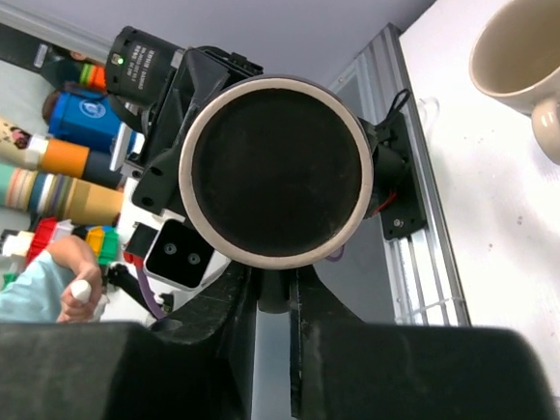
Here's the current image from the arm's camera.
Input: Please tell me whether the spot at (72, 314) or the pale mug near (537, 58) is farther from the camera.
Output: Farther: the spot at (72, 314)
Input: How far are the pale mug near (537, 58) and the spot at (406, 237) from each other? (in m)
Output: My estimate is 0.262m.
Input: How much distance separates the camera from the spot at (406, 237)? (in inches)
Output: About 20.5in.
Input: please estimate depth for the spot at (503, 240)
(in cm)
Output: Approximately 40.5cm.
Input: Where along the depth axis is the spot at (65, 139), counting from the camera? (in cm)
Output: It's about 246.3cm away.
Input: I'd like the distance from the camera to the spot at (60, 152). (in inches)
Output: 92.0in, roughly.
